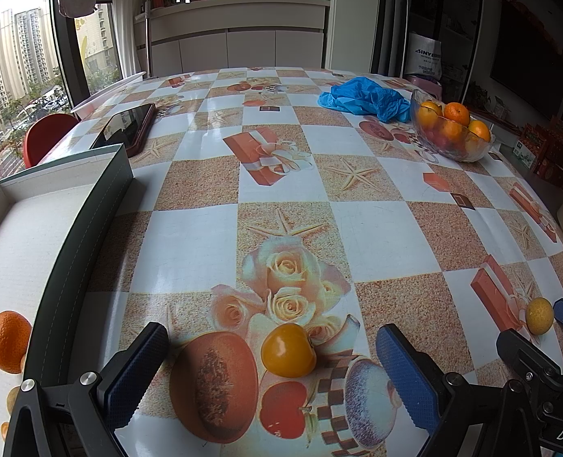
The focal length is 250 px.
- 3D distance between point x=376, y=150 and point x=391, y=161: 2 centimetres
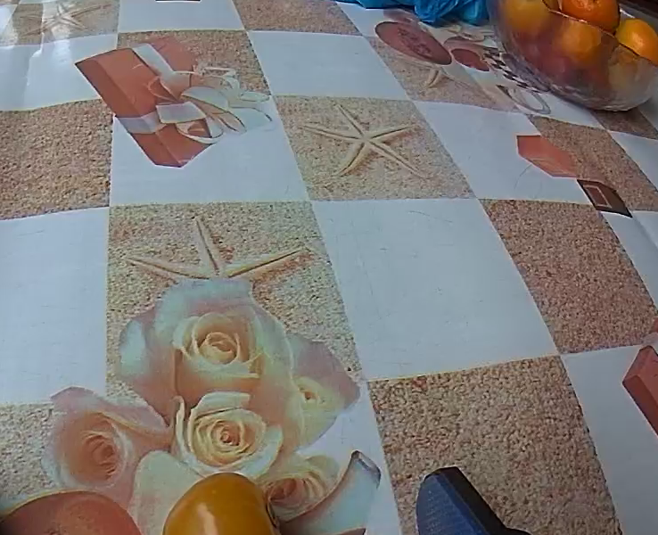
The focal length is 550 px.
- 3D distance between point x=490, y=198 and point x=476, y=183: 1 centimetre
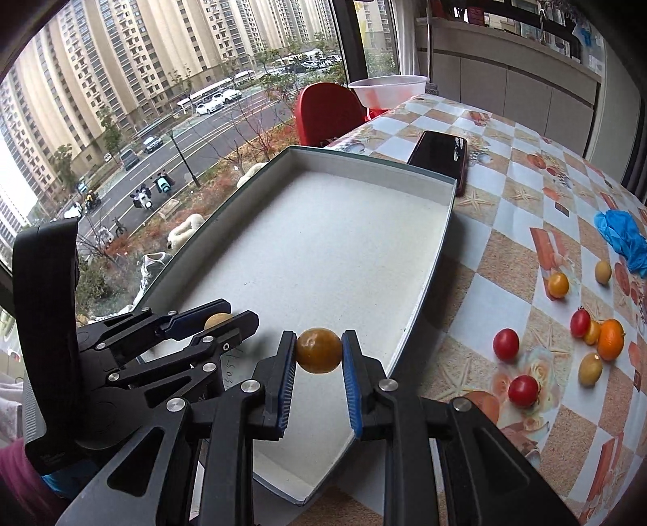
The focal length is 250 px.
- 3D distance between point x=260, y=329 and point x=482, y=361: 17 centimetres
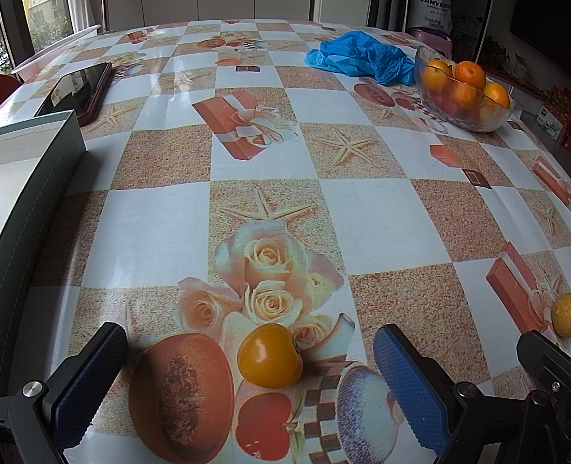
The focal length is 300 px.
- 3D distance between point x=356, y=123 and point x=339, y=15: 140 centimetres
